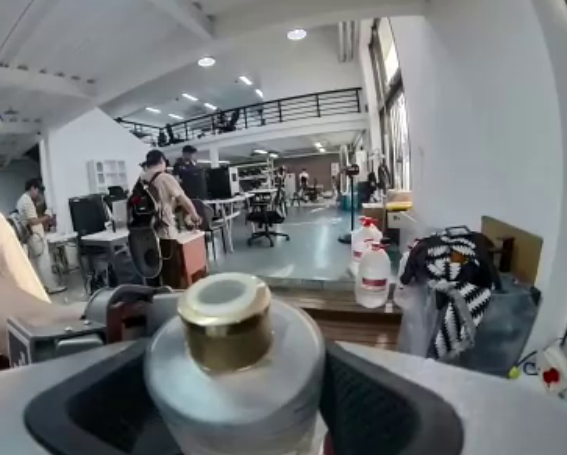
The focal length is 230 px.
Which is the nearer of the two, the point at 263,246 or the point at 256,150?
the point at 263,246

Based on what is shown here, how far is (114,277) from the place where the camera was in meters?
2.51

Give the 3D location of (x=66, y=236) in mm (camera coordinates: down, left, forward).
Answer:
(156, 3512, 2843)

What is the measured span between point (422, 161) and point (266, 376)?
10.368 feet

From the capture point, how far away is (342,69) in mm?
6084

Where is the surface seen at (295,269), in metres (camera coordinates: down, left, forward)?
(0.481, -0.149, 2.696)

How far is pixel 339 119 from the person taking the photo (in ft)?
21.07

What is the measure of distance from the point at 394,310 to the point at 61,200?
5.60 meters

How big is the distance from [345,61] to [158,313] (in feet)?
25.49

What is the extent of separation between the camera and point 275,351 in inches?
2.81

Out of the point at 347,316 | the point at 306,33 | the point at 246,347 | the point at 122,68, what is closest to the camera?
the point at 246,347

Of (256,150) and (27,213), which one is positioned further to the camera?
(256,150)

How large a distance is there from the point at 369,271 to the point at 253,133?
5829 millimetres

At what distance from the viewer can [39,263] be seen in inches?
91.59

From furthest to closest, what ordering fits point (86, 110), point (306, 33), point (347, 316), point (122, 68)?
point (306, 33) > point (86, 110) > point (122, 68) > point (347, 316)

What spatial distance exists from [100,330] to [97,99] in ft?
12.98

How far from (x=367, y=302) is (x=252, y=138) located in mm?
5879

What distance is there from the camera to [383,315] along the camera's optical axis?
6.186 ft

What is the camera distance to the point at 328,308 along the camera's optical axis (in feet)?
6.57

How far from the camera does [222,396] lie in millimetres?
59

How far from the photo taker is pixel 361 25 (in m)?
4.47

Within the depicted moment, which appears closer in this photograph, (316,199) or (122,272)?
(122,272)

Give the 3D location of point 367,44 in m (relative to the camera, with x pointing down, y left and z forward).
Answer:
(-4.720, -2.396, 5.282)
